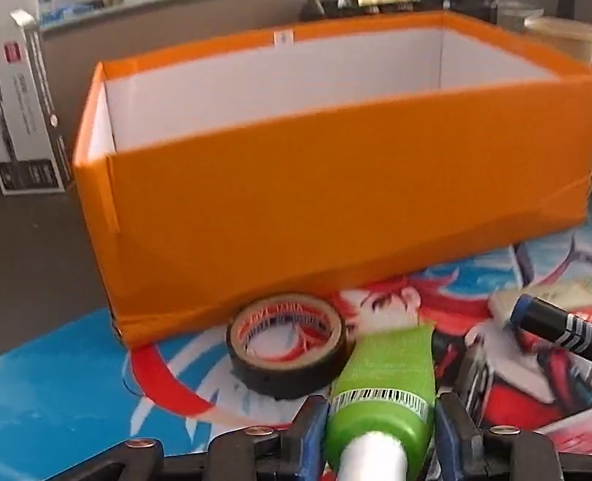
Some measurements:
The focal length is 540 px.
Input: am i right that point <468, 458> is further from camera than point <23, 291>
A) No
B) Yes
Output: A
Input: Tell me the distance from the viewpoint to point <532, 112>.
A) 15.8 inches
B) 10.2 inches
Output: B
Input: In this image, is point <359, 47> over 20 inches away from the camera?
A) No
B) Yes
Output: A
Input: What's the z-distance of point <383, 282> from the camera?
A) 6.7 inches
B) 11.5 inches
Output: B
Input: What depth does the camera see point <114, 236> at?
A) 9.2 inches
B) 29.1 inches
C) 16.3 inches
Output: A
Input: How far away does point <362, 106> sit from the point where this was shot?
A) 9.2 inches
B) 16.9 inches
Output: A
